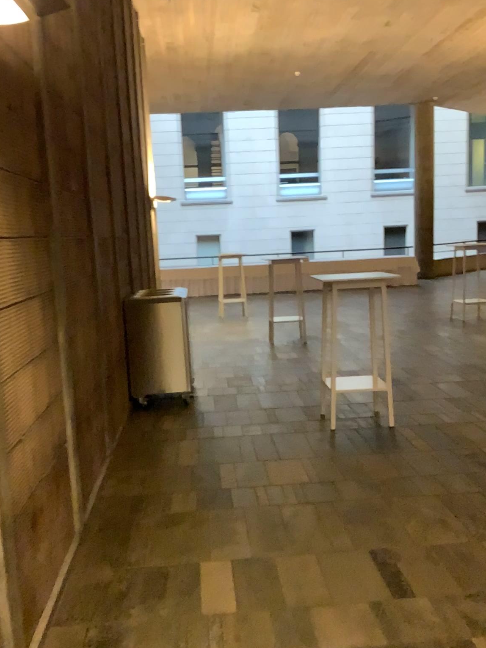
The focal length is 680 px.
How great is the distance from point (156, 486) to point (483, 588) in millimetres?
2082

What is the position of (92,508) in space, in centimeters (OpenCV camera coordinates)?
(-87, 107, 392)

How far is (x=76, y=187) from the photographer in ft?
13.3

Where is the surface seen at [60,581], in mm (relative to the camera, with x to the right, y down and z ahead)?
(-812, 1150, 3012)

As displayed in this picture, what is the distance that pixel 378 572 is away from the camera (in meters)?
3.04

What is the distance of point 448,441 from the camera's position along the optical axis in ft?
15.5

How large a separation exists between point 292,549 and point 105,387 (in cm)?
204

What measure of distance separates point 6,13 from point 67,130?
2156 mm

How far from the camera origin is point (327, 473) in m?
4.30

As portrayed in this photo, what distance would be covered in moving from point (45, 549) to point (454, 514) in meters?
2.09

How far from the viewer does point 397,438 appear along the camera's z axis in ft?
16.0

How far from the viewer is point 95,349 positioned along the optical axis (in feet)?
14.9

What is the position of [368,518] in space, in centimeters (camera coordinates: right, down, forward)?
(67, 104, 361)

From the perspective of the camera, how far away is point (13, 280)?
2.55m

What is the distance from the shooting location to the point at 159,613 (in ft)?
9.20

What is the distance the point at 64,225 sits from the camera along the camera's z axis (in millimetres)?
3605
